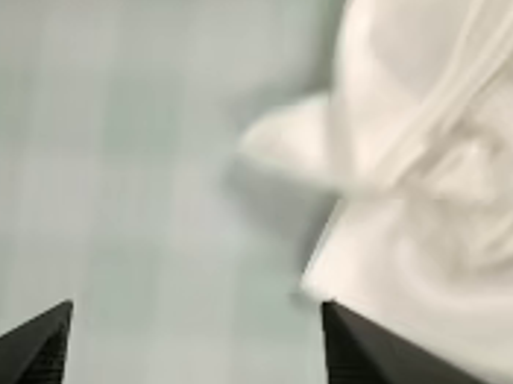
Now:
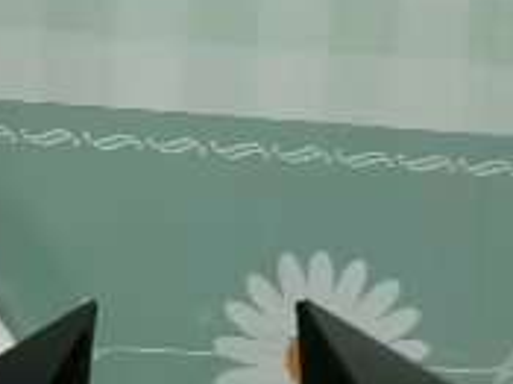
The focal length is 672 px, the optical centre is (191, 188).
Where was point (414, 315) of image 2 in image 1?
out of view
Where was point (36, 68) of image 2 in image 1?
hidden
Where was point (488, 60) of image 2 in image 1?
out of view
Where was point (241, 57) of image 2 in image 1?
[286, 333]
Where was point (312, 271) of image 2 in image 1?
out of view
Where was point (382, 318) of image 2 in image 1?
out of view
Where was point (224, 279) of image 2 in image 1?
out of view
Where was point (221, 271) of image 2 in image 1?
out of view
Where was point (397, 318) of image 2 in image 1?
out of view
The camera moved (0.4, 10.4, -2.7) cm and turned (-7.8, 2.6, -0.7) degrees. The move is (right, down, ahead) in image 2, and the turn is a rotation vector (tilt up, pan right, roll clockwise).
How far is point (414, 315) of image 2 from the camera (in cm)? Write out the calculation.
Match in image 1: out of view, so can't triangulate
Estimated depth ≈ 39.0 cm
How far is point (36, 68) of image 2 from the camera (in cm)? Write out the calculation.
Match in image 1: hidden, so can't triangulate
Estimated depth ≈ 38.3 cm
